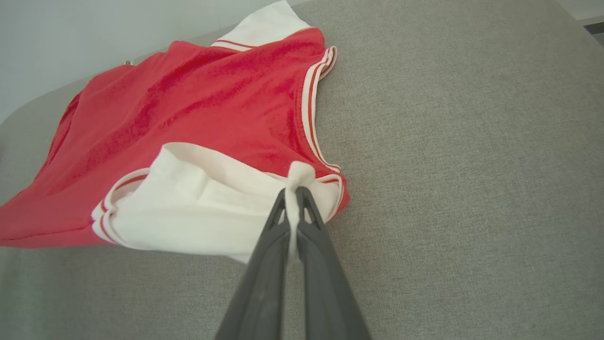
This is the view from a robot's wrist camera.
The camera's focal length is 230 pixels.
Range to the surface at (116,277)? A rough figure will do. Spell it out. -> Twenty-three centimetres.
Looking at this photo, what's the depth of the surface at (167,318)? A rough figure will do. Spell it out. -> Twenty-one centimetres.
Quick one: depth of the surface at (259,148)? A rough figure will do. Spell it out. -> Twenty-three centimetres.
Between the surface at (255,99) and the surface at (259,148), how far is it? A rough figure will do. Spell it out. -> Seven centimetres.
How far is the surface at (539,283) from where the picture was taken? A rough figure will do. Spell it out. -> Seventeen centimetres.
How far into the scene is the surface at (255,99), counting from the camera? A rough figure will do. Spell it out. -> Twenty-six centimetres.
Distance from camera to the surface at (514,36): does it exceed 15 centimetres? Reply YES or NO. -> YES.
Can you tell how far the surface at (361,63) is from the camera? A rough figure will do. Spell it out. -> Twenty-six centimetres.
